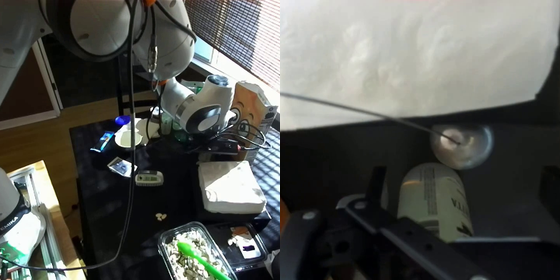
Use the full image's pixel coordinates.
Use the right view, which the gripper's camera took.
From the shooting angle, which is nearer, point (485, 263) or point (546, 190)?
point (485, 263)

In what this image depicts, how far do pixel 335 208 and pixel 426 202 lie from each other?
0.104 metres

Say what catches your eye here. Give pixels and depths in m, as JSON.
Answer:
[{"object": "bottle", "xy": [448, 194], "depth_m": 0.179}]

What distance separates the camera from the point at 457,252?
7.9 cm

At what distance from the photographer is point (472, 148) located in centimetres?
18.7

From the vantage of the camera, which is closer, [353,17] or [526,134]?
[353,17]

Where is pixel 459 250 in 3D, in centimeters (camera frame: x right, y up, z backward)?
(1.2, -3.4, -8.8)

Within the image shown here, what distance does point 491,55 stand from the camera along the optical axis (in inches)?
3.87

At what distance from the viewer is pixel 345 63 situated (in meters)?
0.098

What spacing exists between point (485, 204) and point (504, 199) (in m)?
0.015

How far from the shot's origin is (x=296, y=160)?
0.726 ft

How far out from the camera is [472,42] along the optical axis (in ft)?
0.316

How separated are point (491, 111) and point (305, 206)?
0.180 meters

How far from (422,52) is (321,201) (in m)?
0.181

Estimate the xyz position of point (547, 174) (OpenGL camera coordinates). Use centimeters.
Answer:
(6.8, -1.8, -15.5)

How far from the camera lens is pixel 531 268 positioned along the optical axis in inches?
3.33

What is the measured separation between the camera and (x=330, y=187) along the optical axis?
231 millimetres

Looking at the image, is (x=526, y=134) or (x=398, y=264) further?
(x=526, y=134)
